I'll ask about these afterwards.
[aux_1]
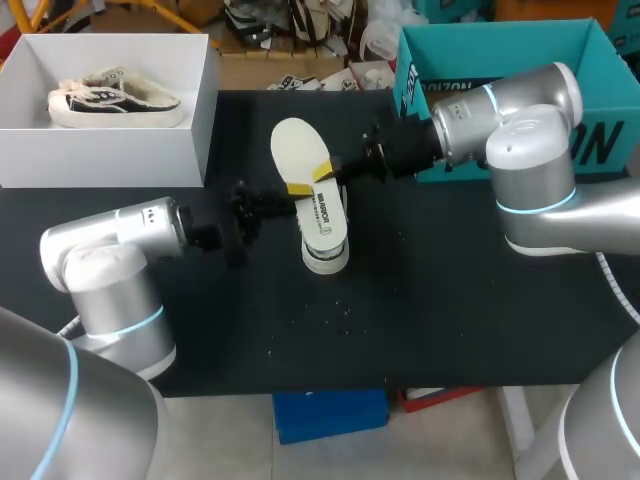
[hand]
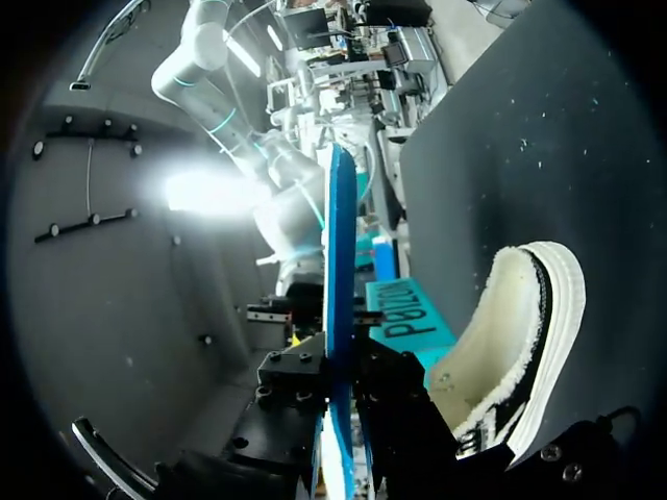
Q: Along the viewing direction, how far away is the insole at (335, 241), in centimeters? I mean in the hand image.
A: 8 centimetres
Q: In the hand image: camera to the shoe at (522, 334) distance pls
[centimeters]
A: 12 centimetres
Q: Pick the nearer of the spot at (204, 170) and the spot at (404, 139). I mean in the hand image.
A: the spot at (404, 139)
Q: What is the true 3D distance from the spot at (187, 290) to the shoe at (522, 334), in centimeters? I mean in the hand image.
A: 292 centimetres
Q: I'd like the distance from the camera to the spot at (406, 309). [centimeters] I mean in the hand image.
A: 50 centimetres
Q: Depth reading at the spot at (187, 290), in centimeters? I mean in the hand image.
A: 221 centimetres
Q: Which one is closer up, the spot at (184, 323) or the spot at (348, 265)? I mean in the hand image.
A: the spot at (348, 265)
